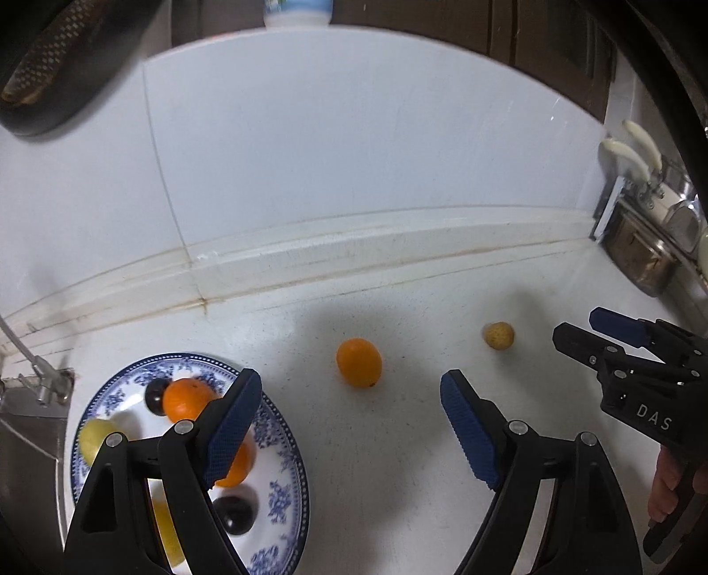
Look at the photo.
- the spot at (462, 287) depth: 28.2 cm
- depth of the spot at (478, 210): 29.9 cm
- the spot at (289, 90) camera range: 15.9 cm
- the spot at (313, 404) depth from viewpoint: 18.9 cm
